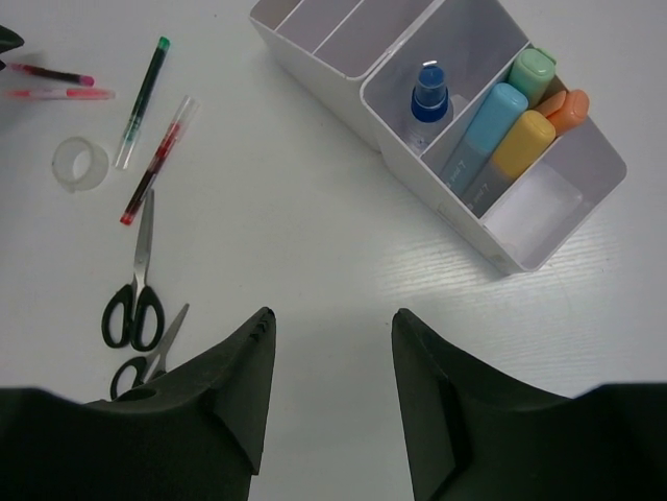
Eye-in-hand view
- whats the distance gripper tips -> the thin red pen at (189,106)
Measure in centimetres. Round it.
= 34
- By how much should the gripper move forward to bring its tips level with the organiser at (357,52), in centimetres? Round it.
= 20
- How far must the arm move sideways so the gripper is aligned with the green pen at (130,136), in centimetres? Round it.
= left by 21
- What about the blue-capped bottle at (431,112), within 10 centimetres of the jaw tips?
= No.
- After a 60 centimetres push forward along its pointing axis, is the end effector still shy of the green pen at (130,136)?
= No.
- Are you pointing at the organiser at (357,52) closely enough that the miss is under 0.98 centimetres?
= No.
